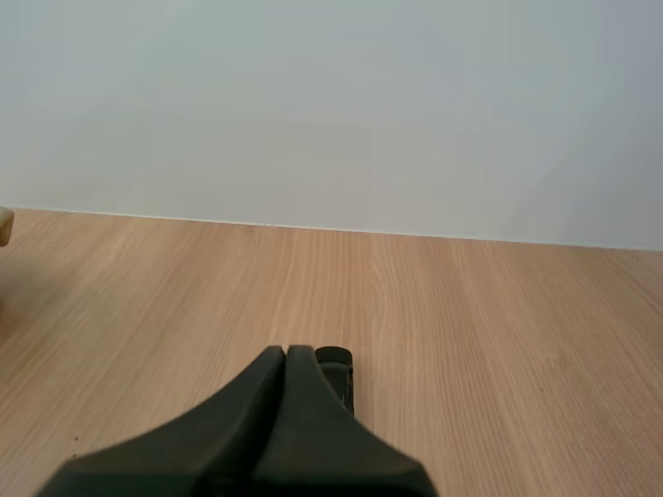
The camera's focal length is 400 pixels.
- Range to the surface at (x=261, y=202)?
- The surface at (x=261, y=202) is at a depth of 429 millimetres.
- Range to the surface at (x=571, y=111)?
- The surface at (x=571, y=111) is at a depth of 355 millimetres.
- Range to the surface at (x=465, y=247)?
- The surface at (x=465, y=247) is at a depth of 421 millimetres.
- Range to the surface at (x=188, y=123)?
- The surface at (x=188, y=123) is at a depth of 385 millimetres.
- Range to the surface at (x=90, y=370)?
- The surface at (x=90, y=370) is at a depth of 272 millimetres.
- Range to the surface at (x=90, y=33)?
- The surface at (x=90, y=33) is at a depth of 345 millimetres.
